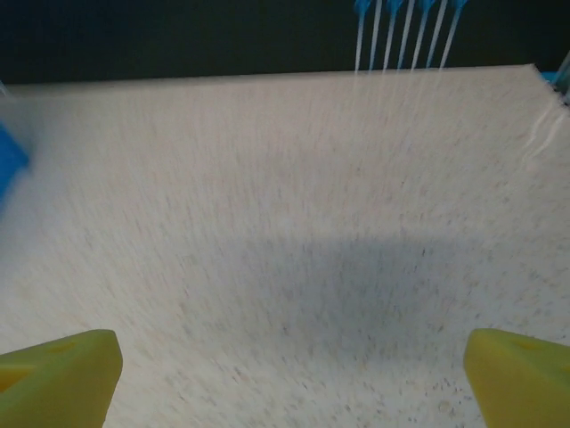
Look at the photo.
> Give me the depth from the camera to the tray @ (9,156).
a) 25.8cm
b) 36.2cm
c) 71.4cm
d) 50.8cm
b
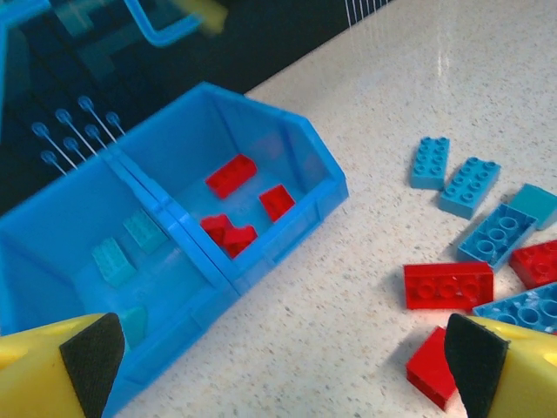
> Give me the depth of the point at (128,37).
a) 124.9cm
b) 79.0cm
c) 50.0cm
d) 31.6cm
c
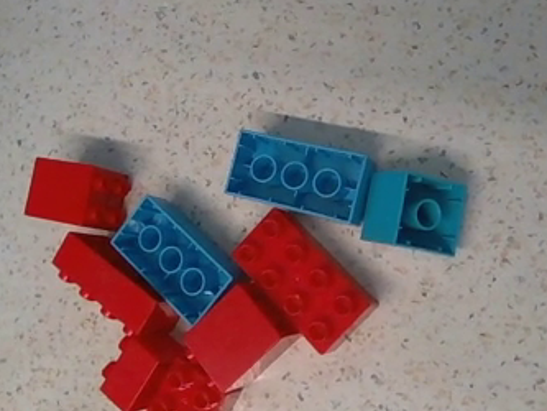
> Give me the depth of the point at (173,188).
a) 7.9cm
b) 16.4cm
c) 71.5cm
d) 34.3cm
d
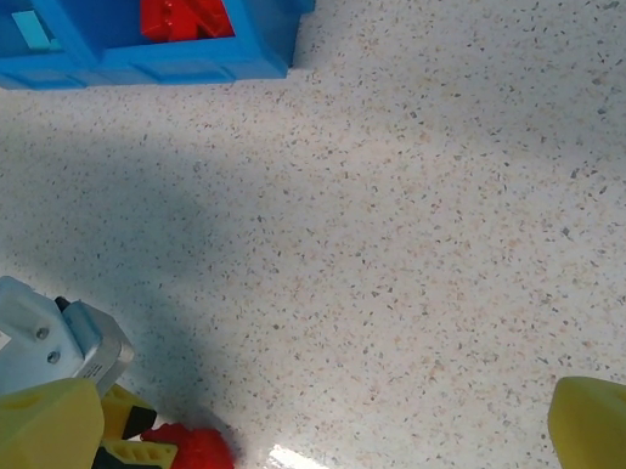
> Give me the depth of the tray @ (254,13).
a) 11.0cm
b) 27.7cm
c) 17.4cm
b
